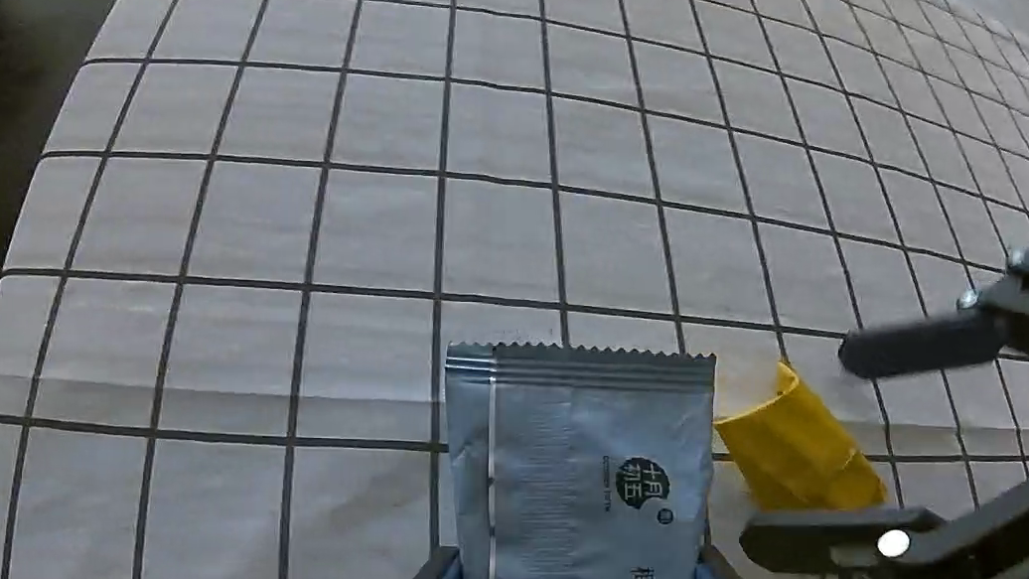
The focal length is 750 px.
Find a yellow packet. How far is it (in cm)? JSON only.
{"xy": [815, 470], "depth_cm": 20.5}
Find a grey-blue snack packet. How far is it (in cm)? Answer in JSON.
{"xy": [586, 507], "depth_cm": 14.5}
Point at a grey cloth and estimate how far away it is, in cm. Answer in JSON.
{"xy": [485, 124], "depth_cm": 25.4}
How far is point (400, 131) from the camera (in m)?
0.242
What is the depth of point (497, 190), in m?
0.243
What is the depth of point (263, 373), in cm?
19.3
